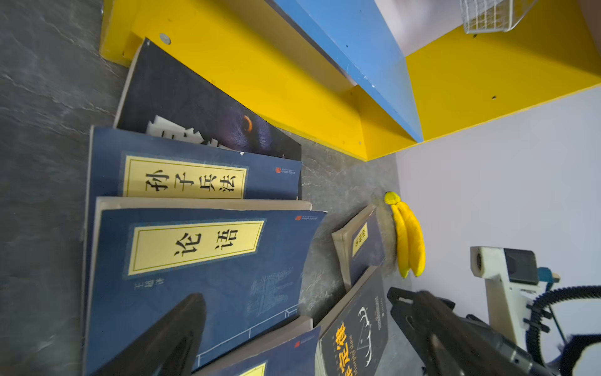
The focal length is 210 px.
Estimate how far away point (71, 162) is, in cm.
14.9
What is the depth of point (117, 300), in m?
0.128
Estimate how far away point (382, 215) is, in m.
0.576
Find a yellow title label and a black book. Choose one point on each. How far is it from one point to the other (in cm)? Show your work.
Yellow title label: pixel (170, 246), depth ≈ 14.1 cm
Black book: pixel (353, 340), depth ≈ 32.1 cm
Offset in the image plane ≈ 24.7 cm
Depth offset = 32.1 − 14.1 = 18.0 cm
Total distance = √(offset in the image plane² + depth offset²) = √(24.7² + 18.0²) = 30.6 cm
